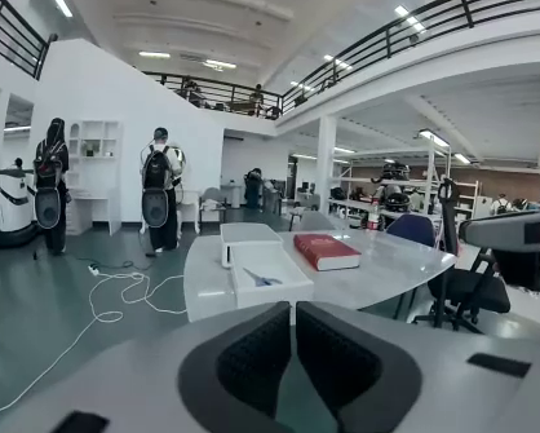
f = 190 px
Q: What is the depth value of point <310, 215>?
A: Roughly 1.49 meters
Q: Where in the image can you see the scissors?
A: <262, 279>
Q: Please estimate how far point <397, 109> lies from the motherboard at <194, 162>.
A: I don't see the motherboard anywhere in the frame.
